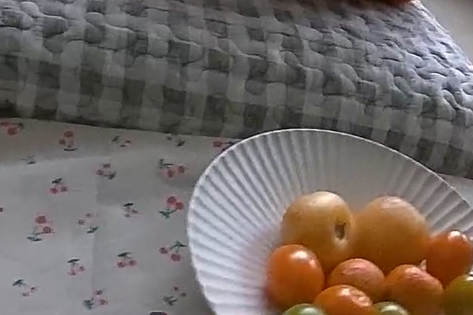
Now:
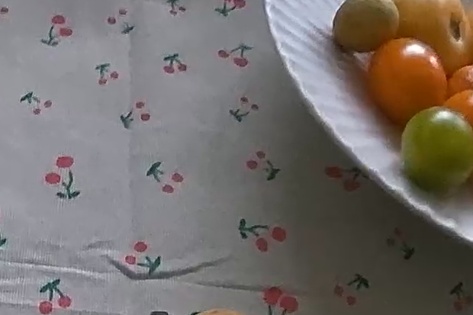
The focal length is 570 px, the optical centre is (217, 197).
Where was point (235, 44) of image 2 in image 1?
[173, 242]
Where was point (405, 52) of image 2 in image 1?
[292, 256]
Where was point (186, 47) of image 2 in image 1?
[136, 245]
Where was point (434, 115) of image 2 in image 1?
[302, 310]
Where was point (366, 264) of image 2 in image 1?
out of view
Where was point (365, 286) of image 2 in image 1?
out of view
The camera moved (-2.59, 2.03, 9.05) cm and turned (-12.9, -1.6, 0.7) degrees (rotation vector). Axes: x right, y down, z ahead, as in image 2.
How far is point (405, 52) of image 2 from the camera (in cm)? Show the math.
Same point in image 1: (292, 256)
Lens distortion: too large to triangulate
Depth by eye ≈ 20.9 cm
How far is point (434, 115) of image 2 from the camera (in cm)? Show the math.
Same point in image 1: (302, 310)
Lens distortion: too large to triangulate
Depth by eye ≈ 18.0 cm
